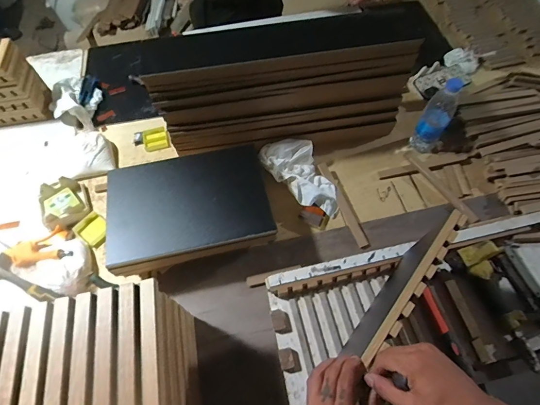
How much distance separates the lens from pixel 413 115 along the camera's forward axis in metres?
0.983

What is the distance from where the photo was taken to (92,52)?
3.689ft

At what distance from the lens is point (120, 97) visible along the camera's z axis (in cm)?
102.5

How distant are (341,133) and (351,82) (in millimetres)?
176

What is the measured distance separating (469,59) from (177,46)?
94.1 cm

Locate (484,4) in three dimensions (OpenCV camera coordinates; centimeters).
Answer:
(82.7, -76.5, 130.3)

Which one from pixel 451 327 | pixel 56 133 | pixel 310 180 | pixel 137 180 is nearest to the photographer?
pixel 451 327

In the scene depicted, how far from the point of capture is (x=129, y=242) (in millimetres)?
677

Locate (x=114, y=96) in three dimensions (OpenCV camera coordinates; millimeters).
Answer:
(-470, -321, 1023)

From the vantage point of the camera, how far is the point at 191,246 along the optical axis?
0.674m

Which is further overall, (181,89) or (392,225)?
(392,225)

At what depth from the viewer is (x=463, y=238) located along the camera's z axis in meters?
0.728

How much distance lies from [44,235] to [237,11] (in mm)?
981

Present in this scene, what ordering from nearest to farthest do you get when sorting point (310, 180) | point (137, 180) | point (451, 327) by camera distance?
point (451, 327)
point (137, 180)
point (310, 180)

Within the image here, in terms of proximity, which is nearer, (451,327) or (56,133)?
(451,327)

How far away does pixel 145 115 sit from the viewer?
3.405 ft

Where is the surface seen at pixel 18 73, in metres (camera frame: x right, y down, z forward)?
(-0.663, -0.340, 0.890)

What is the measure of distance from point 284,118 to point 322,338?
0.527 meters

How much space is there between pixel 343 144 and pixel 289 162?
0.238 metres

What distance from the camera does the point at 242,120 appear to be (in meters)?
0.837

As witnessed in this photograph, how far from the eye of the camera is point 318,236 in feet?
2.602

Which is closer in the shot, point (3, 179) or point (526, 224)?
point (526, 224)

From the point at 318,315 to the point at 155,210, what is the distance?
40.2cm
